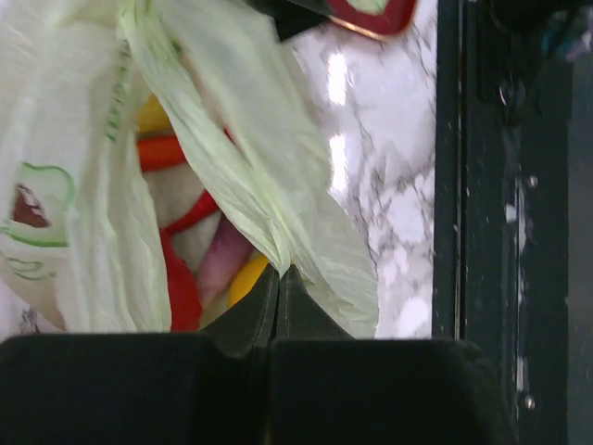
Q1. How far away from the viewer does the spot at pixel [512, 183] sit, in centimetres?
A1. 39.1 cm

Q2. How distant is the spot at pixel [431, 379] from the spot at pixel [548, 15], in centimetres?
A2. 44.7 cm

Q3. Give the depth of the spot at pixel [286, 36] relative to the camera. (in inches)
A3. 7.9 in

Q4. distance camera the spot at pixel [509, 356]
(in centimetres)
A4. 39.1 cm

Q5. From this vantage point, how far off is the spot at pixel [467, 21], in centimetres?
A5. 38.3 cm

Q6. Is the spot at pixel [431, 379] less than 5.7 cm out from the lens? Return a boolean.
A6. True

